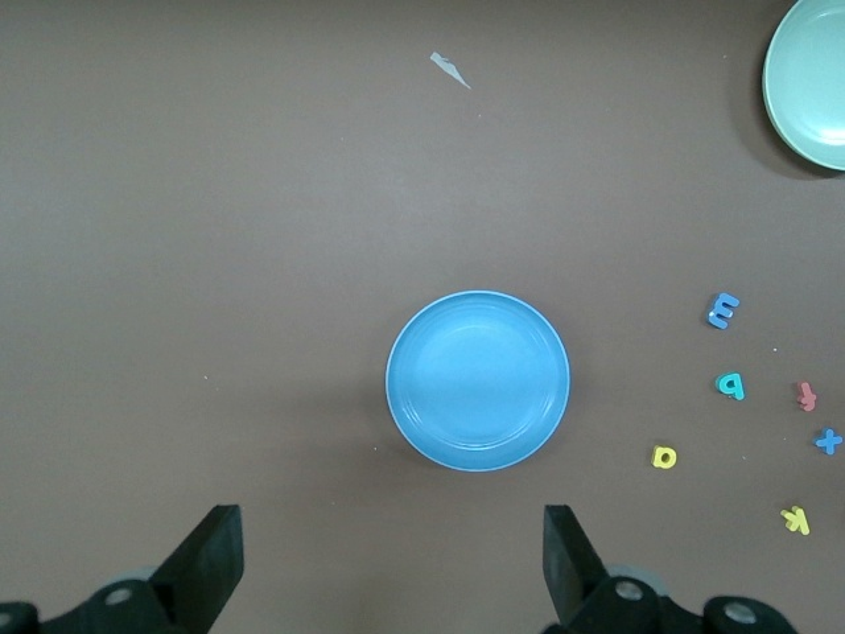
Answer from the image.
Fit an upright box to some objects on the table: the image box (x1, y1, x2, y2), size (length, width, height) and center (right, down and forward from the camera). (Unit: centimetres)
1. blue plate: [386, 291, 570, 472]; [19.2, 19.1, 2.0]; [6.0, 7.0, 56.1] cm

